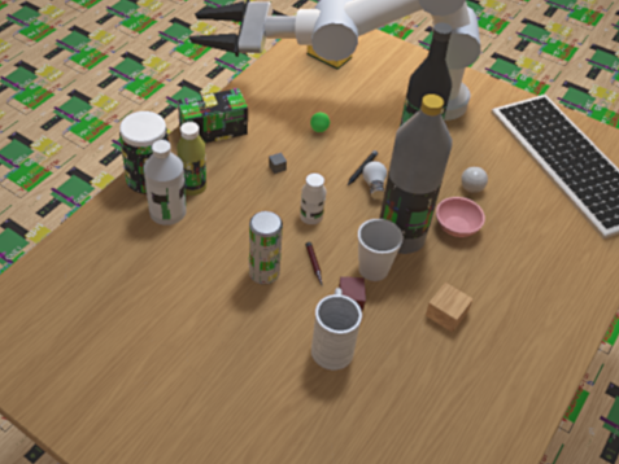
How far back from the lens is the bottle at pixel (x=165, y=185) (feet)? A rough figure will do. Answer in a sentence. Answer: The photo places the bottle at pixel (x=165, y=185) at a depth of 4 feet.
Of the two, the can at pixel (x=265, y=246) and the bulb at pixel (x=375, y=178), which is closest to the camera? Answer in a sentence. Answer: The can at pixel (x=265, y=246) and the bulb at pixel (x=375, y=178) differ in depth, and the closer of them is the can.
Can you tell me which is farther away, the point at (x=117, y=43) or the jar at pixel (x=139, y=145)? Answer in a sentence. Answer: Checking the point at (x=117, y=43) against the jar at pixel (x=139, y=145), the farther from the camera turns out to be the point at (x=117, y=43).
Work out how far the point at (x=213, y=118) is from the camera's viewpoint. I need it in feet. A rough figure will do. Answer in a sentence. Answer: From the viewpoint of this photo, the point at (x=213, y=118) is 5 feet away.
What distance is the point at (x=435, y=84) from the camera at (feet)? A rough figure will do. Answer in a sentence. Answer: The camera is separated from the point at (x=435, y=84) by 4 feet.
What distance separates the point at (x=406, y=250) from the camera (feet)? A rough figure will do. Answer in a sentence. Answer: The distance from the camera to the point at (x=406, y=250) is 5 feet.
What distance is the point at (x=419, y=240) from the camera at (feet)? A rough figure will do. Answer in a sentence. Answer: In this image, the depth of the point at (x=419, y=240) is roughly 5 feet.
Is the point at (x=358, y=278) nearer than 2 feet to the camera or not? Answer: no
